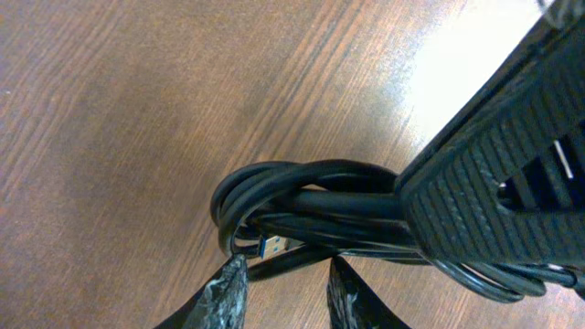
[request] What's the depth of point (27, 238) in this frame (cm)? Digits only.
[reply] 21.6
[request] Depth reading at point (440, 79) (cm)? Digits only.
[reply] 24.0
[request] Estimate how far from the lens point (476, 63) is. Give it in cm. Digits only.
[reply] 24.3
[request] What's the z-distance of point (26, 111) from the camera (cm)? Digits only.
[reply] 22.4
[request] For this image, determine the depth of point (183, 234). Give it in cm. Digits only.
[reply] 22.1
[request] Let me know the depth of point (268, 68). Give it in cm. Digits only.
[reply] 23.5
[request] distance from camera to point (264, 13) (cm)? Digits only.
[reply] 24.0
